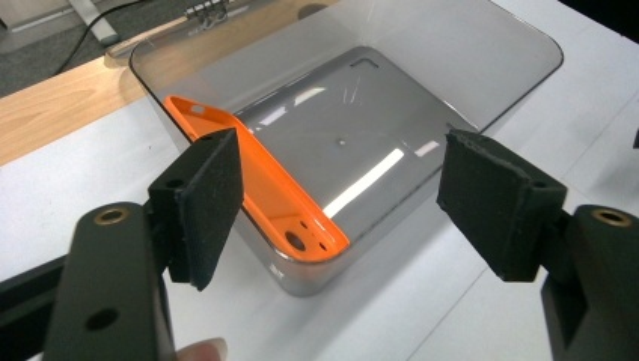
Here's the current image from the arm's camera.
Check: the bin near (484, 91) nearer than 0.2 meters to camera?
nope
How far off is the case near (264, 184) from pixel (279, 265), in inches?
about 3.6 inches
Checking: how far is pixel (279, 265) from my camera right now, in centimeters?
about 16.2 centimeters
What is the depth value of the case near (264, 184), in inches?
about 9.5 inches
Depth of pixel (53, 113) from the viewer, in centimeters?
about 30.4 centimeters
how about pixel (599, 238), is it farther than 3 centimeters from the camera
yep
